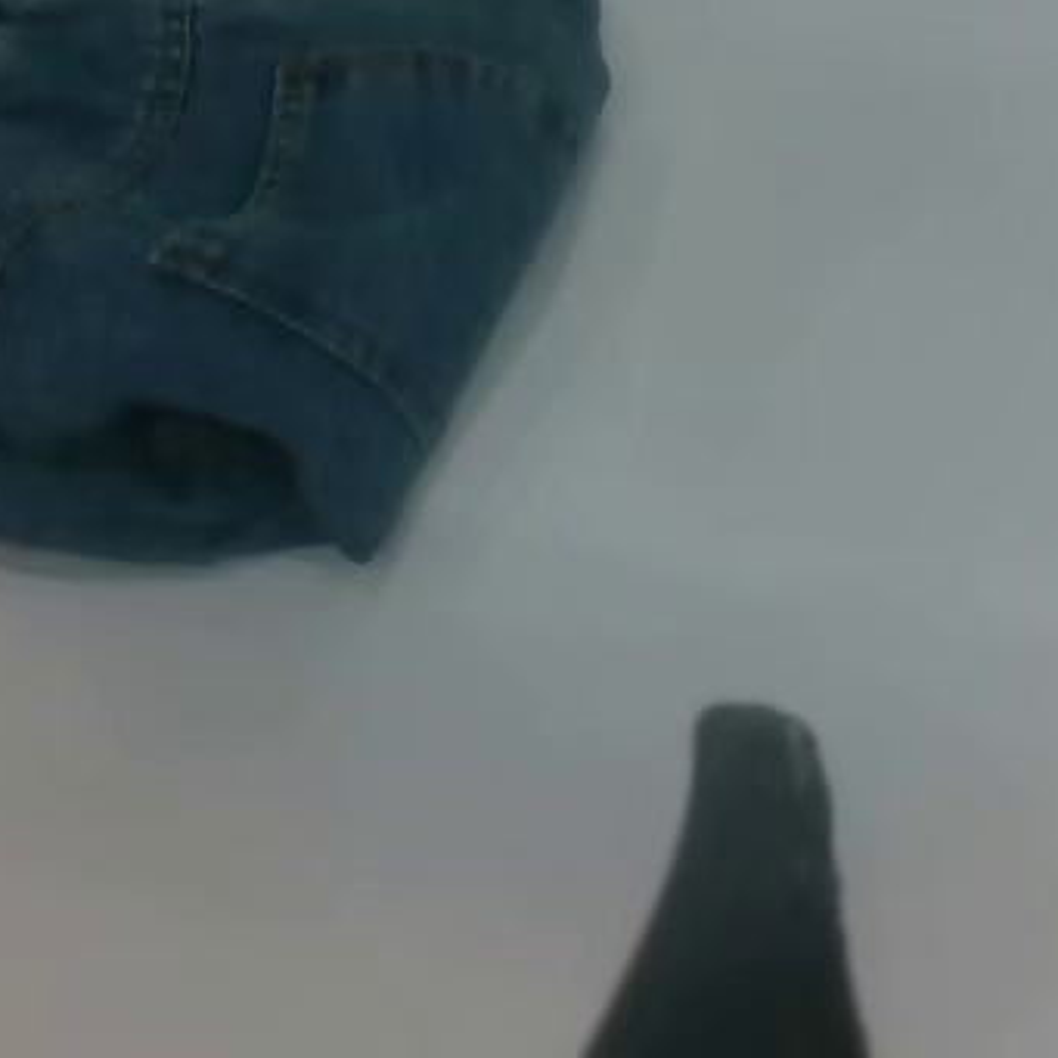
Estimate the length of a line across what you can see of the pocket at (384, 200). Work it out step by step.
Real size ~ 8.9 cm
Endpoints: (272, 127), (514, 284)
Size in pixels = sqrt((514 - 272)**2 + (284 - 127)**2) = 288 px
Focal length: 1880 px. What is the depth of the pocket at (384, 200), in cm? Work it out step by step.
Depth = focal length * real size / size in pixels = 1880 * 8.9 / 288 = 58.1 cm
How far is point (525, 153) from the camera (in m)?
0.572
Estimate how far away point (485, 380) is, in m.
0.543
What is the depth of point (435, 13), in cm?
59.4
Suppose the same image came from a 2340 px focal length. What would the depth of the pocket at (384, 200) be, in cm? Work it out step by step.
Depth = focal length * real size / size in pixels = 2340 * 8.9 / 288 = 72.3 cm
